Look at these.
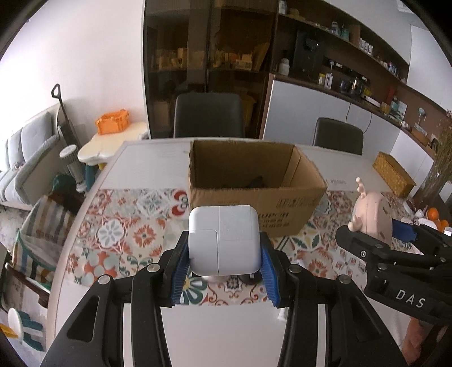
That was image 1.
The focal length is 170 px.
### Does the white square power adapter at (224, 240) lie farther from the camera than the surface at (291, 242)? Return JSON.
{"value": false}

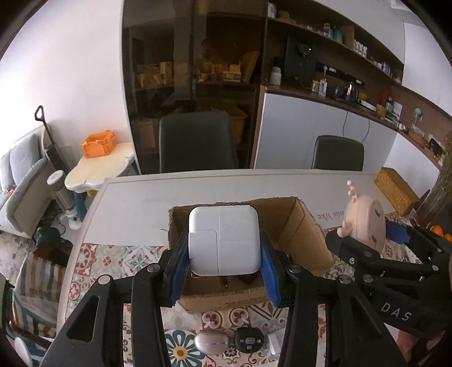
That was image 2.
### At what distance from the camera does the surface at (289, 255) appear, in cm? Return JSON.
{"value_cm": 34.5}

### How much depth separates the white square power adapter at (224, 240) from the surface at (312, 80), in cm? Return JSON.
{"value_cm": 96.4}

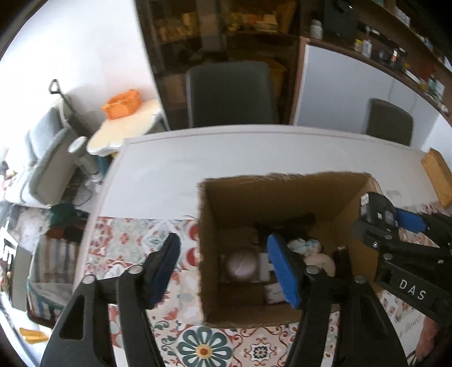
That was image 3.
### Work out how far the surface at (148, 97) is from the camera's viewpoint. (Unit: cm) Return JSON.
{"value_cm": 120.4}

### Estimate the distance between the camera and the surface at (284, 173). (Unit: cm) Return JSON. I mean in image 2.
{"value_cm": 62.9}

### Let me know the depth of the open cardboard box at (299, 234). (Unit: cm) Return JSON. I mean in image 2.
{"value_cm": 30.6}

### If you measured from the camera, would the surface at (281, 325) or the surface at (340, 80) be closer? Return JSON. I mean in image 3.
{"value": "surface at (281, 325)"}

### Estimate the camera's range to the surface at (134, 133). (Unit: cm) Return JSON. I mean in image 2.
{"value_cm": 101.5}

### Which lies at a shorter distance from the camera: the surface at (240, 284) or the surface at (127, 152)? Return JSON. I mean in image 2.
{"value": "surface at (240, 284)"}

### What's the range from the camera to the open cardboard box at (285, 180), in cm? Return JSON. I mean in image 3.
{"value_cm": 18.3}

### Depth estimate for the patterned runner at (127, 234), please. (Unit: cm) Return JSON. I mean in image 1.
{"value_cm": 33.4}

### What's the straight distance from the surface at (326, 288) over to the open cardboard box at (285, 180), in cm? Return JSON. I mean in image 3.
{"value_cm": 13.5}

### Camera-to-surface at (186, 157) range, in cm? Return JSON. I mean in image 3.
{"value_cm": 42.8}

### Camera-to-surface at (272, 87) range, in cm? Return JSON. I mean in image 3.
{"value_cm": 65.1}

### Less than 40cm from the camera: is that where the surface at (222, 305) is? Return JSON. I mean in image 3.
{"value": true}

